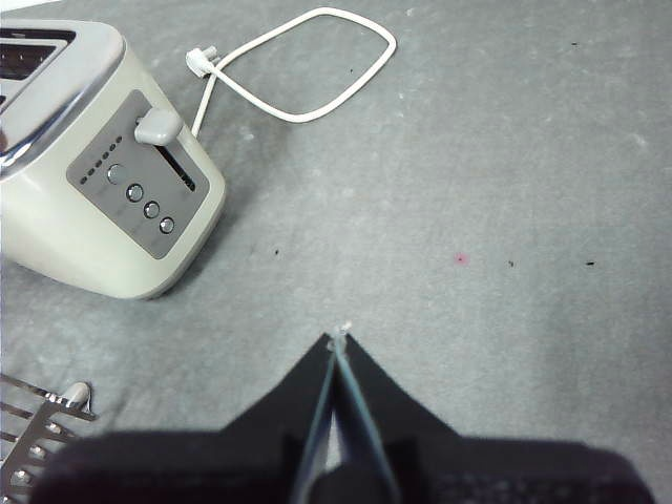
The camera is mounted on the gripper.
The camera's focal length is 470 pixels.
Let me know the depth of the table seen at 505,209. (in cm) Answer: roughly 38.0cm
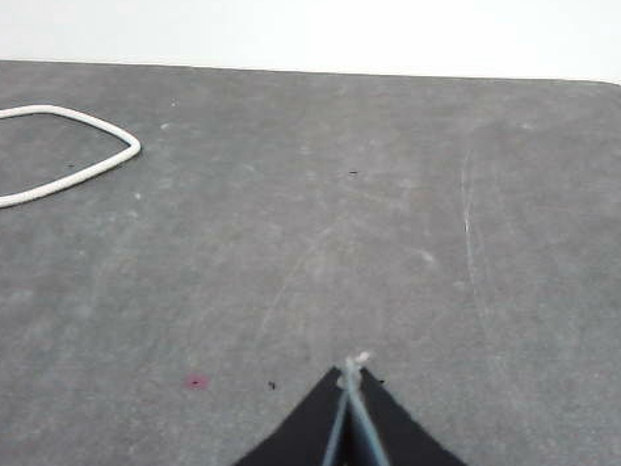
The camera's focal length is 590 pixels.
Let me know the depth of point 261,85. (in cm) Answer: roughly 68.6cm
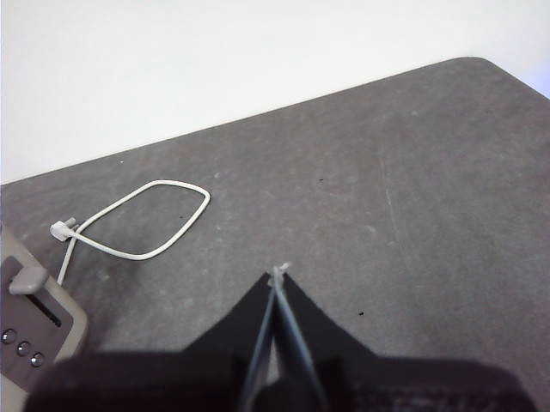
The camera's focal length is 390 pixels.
Let me know the depth of point 453,71. (in cm) Answer: roughly 75.6cm
